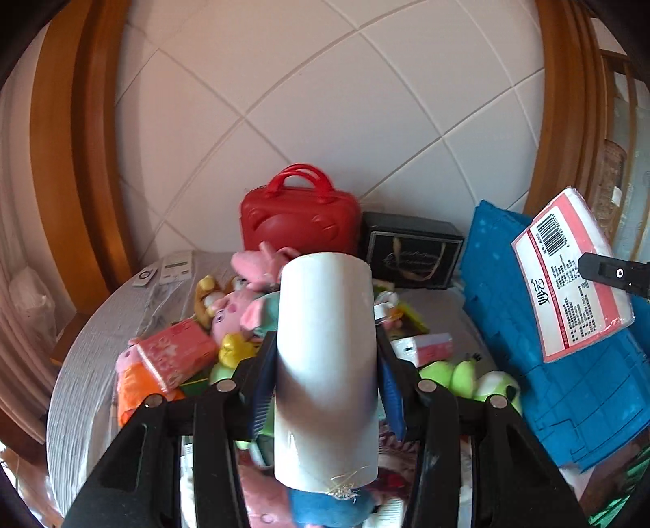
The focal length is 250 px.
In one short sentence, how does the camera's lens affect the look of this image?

The wide-angle lens visibly bends straight lines towards the edges of the image.

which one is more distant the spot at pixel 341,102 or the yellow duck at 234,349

spot at pixel 341,102

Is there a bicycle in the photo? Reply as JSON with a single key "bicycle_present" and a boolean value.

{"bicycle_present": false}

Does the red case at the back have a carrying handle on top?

Yes, it does.

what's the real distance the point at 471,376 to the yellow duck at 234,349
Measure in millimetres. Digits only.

349

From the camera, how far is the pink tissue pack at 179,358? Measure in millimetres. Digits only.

317

